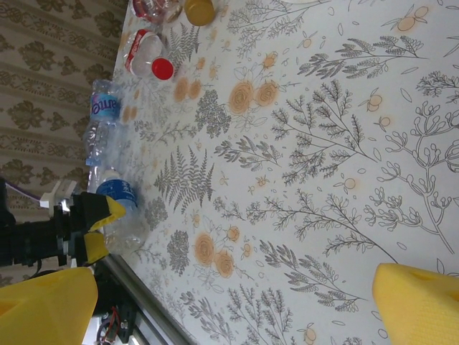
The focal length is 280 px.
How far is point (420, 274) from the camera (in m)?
0.081
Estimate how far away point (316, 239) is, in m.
0.245
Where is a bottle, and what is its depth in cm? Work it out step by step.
Location: (144, 62)
Edge pixels: (142, 77), (161, 41)
Span in pixels = √((161 - 142)² + (77 - 41)²) = 41 px
True span ≈ 7.2 cm
Distance = focal length · true span / span in pixels = 280 · 7.2 / 41 = 49.2 cm
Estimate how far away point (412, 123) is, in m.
0.202
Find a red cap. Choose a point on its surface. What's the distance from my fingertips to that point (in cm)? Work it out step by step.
Where the fingertips would meet: pixel (235, 279), depth ≈ 9.3 cm
Red cap: pixel (161, 66), depth ≈ 44.0 cm
Forward = object depth - fingertip depth = 44.0 - 9.3 = 34.7 cm
Right of the fingertips ≈ -11.1 cm
Down from the fingertips ≈ -20.2 cm
Distance = √(forward² + right² + down²) = √(34.7² + (-11.1)² + (-20.2)²) = 41.7 cm
